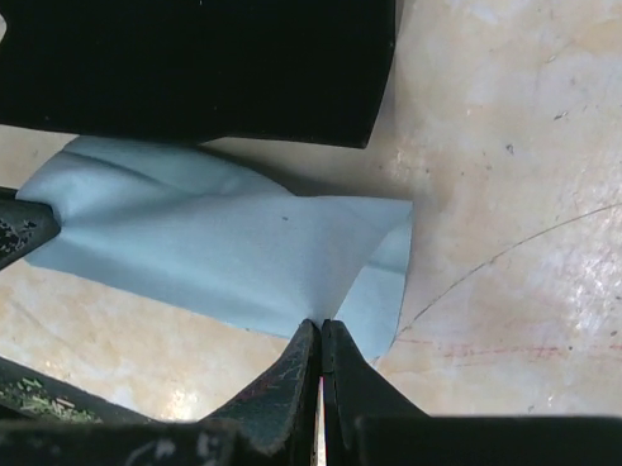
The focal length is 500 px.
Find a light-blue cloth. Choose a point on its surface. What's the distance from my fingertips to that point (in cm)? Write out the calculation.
Where the fingertips would meet: pixel (325, 328), depth: about 14.9 cm
Light-blue cloth: pixel (179, 226), depth: about 15.9 cm
Forward = object depth - fingertip depth = 15.9 - 14.9 = 1.0 cm
Right of the fingertips: about -4.7 cm
Down from the fingertips: about -3.1 cm
Distance = sqrt(forward^2 + right^2 + down^2) = sqrt(1.0^2 + (-4.7)^2 + (-3.1)^2) = 5.7 cm
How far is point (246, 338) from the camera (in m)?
0.21
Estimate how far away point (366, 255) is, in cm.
16.3
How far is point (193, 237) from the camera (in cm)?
15.7
